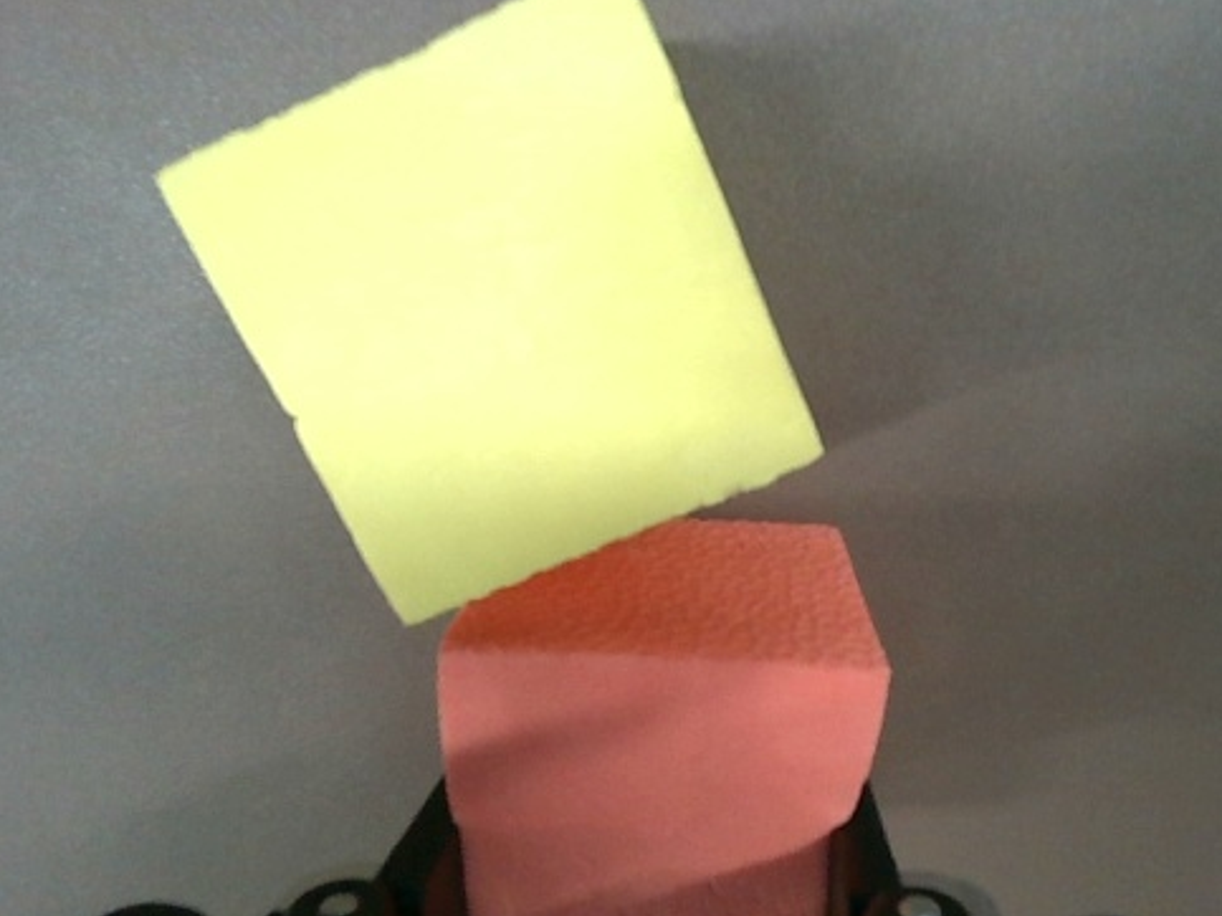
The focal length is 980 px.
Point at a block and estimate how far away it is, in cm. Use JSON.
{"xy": [474, 261], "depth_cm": 11.2}
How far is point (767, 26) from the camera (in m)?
0.160
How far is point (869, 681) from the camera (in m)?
0.133
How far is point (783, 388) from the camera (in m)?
0.117
